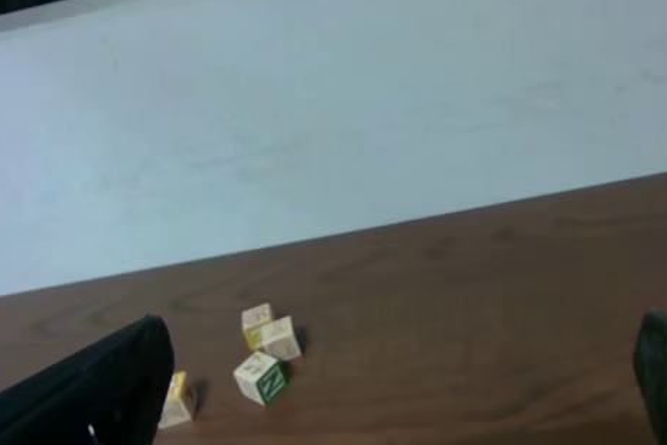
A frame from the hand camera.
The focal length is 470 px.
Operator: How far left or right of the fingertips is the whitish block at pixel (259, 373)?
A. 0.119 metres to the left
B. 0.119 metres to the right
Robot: A. 0.119 metres to the left
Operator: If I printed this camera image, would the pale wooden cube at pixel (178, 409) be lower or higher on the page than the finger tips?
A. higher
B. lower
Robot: B. lower
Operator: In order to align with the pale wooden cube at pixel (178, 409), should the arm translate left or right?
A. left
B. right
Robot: A. left
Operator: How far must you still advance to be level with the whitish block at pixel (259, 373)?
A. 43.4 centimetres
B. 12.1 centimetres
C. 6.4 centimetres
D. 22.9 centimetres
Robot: D. 22.9 centimetres
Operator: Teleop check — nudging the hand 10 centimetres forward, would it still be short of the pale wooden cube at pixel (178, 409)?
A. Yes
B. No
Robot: A. Yes
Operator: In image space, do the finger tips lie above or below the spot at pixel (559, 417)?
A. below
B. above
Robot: B. above
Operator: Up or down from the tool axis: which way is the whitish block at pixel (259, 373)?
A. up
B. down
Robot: B. down
